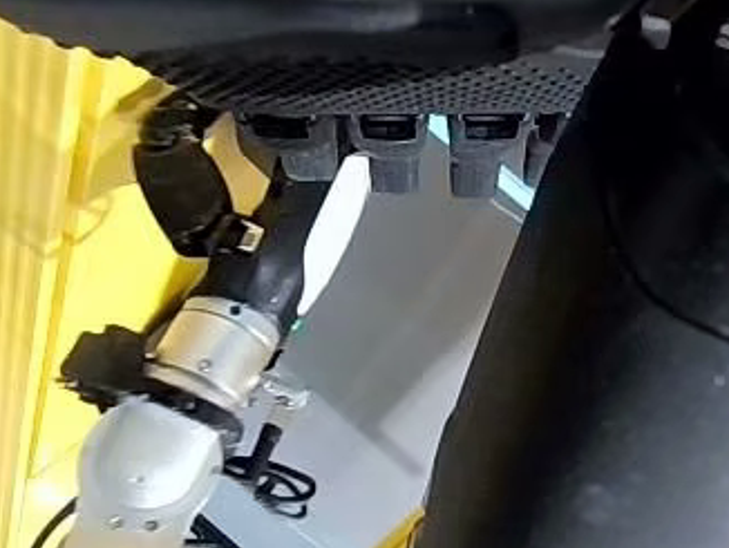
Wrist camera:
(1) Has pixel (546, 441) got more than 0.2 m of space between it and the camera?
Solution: Nope
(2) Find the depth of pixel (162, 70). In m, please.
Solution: About 0.089 m from the camera.
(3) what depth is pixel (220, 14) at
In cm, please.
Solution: About 6.5 cm from the camera.
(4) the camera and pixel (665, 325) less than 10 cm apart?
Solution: Yep
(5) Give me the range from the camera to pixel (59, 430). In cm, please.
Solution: About 62.9 cm from the camera.
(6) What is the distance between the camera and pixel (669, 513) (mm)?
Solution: Close to 67 mm.
